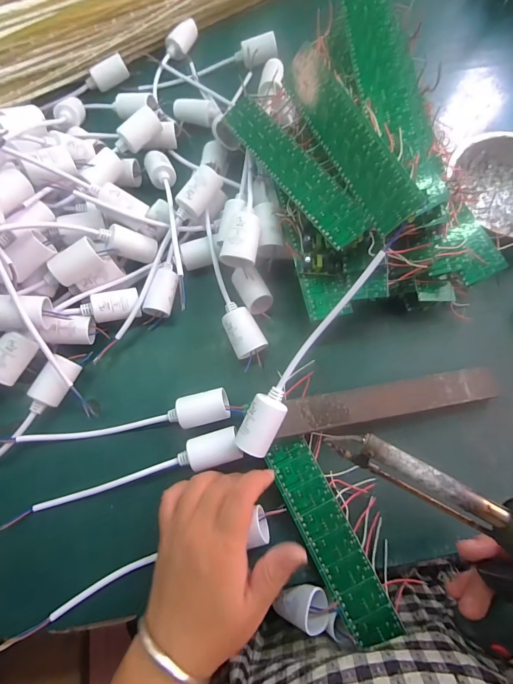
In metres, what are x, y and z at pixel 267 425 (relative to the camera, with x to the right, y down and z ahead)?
(0.008, 0.065, 0.271)

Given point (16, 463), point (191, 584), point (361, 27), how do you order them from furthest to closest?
point (16, 463), point (361, 27), point (191, 584)

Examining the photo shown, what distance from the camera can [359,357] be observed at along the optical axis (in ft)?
1.13

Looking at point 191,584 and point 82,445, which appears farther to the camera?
point 82,445

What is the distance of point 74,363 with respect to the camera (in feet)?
1.07

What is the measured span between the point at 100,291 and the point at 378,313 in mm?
277

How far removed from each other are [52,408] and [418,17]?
2.256 feet

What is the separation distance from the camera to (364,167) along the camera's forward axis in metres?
0.27

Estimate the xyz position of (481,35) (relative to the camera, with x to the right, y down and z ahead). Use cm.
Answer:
(30.7, -41.9, 47.4)

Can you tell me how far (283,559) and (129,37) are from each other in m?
0.59

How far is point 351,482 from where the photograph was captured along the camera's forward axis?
30.2cm

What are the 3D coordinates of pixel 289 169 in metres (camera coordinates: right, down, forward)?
(0.029, -0.153, 0.308)

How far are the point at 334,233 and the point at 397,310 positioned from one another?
0.405 feet

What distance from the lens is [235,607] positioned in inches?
8.59

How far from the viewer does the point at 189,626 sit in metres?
0.22

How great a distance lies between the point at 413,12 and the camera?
1.626 feet

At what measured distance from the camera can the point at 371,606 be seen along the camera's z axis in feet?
0.87

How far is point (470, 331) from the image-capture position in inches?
13.53

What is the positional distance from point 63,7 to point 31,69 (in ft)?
0.33

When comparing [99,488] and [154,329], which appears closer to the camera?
[99,488]

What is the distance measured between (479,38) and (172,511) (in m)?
0.69

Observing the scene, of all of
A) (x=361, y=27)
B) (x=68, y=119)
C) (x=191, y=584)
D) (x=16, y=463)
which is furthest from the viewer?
(x=68, y=119)
